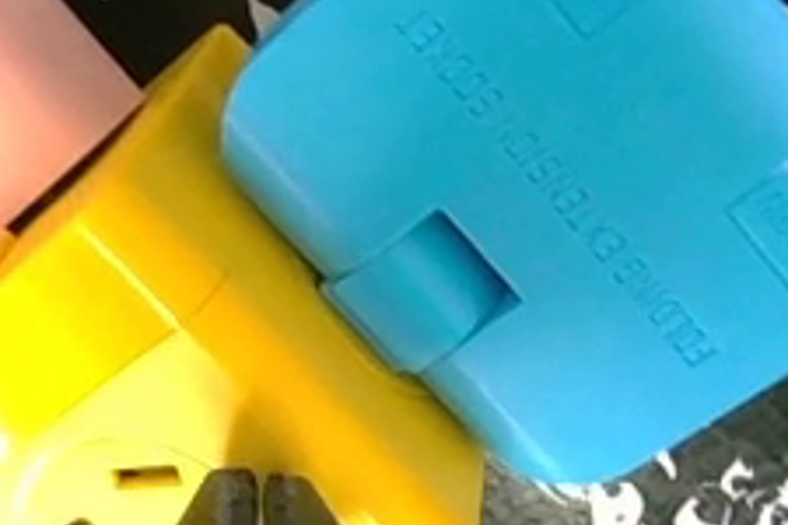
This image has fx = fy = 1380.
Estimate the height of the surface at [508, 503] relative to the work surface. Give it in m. 0.000 m.
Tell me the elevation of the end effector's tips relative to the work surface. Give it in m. 0.063 m.
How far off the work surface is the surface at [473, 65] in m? 0.043 m.
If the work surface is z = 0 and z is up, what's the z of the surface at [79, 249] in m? 0.058 m.
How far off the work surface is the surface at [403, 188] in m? 0.044 m.
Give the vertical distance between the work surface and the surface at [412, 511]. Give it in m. 0.058 m.
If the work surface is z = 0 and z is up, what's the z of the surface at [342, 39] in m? 0.043 m.
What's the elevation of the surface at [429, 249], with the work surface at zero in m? 0.043 m.
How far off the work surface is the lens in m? 0.179 m.
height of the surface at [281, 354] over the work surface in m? 0.056 m.
